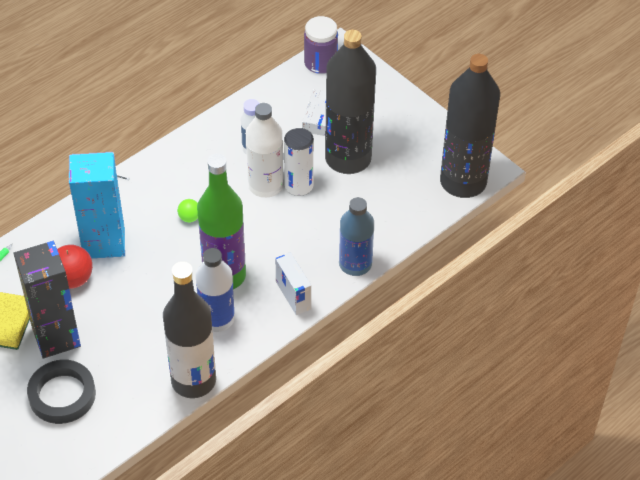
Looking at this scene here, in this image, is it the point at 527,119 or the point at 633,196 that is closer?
the point at 633,196

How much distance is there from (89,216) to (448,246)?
114.1 centimetres

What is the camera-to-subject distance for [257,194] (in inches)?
106.80

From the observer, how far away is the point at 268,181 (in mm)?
2680

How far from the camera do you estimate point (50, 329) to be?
2.44 meters

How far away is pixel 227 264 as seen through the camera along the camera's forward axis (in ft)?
8.28

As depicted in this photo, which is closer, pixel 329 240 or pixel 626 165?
pixel 626 165

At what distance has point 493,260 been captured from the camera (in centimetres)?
215.0

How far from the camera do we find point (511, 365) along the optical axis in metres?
2.48

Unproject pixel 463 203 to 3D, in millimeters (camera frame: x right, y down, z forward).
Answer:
(262, -67, 2711)

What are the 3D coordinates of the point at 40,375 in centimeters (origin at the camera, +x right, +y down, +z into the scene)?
(-46.1, 22.3, 244.2)

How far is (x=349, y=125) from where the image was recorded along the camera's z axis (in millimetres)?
2648

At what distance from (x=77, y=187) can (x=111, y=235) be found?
0.14 meters

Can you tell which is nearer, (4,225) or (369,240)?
(369,240)

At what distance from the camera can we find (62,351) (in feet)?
8.19

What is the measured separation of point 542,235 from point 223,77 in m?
1.70

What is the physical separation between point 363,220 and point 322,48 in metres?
0.48
